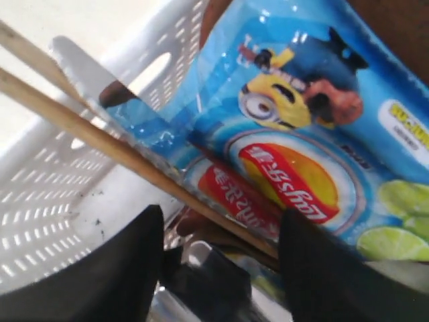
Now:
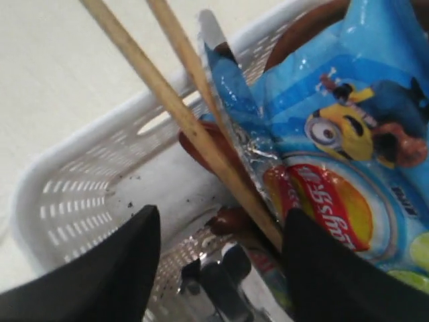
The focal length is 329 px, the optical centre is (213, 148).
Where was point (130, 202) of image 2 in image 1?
[97, 220]
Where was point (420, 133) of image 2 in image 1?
[350, 85]
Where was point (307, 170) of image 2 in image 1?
[257, 149]
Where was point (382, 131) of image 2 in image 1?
[312, 93]
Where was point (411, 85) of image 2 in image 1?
[330, 36]
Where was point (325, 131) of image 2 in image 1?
[260, 105]
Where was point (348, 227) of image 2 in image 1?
[313, 197]
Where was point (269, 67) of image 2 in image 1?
[200, 49]
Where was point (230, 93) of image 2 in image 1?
moved
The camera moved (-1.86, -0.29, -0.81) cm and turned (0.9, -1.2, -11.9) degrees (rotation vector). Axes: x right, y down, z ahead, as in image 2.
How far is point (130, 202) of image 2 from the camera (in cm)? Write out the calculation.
In image 1: (97, 220)
Lens distortion: small
With the camera's turn undone = (97, 220) rotated by (-0.9, 1.2, 11.9) degrees = (92, 200)
Parallax in x = 92 − 130 = -38 px
Pixels from centre = 92 − 213 = -121 px
Depth = (focal length × move right − pixels from centre × move ahead) / parallax = (329 × (-1.86) − (-121) × (-0.81)) / (-38) = (-611.94 − 98.01) / (-38) = -709.95 / (-38) = 18.7 cm
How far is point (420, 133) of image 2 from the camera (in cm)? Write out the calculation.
In image 1: (350, 85)
Lens distortion: small
With the camera's turn undone = (350, 85) rotated by (-0.9, 1.2, 11.9) degrees = (367, 120)
Parallax in x = 367 − 420 = -53 px
Pixels from centre = 367 − 213 = 154 px
Depth = (focal length × move right − pixels from centre × move ahead) / parallax = (329 × (-1.86) − 154 × (-0.81)) / (-53) = (-611.94 − (-124.74)) / (-53) = -487.2 / (-53) = 9.2 cm
